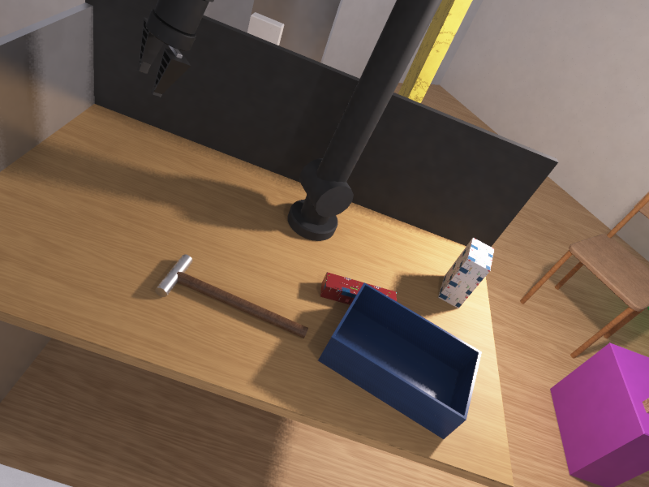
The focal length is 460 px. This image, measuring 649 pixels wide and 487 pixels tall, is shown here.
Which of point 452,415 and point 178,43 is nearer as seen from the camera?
point 178,43

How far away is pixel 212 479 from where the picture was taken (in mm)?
1487

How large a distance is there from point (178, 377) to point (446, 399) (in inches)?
22.05

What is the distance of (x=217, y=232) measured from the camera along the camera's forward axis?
113.2 centimetres

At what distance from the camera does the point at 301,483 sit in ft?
5.14

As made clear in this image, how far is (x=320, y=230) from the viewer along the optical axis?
1210 mm

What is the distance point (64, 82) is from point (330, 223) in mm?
767

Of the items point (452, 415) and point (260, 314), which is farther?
point (260, 314)

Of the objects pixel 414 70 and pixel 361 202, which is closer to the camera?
pixel 361 202

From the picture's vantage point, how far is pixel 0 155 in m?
1.03

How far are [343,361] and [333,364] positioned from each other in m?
0.03

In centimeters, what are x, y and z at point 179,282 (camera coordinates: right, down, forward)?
(-30.8, 8.4, 97.6)

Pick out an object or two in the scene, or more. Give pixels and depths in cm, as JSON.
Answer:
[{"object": "box", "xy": [466, 273], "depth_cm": 114.6}, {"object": "hammer", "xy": [224, 297], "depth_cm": 97.2}, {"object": "bin", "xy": [406, 357], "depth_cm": 103.9}]

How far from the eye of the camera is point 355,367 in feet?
3.02

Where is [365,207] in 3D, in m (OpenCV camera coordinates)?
(0.126, -0.111, 1.408)

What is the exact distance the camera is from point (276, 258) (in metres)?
1.13

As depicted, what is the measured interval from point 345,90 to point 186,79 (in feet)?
1.42

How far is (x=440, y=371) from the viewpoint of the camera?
104.3 centimetres
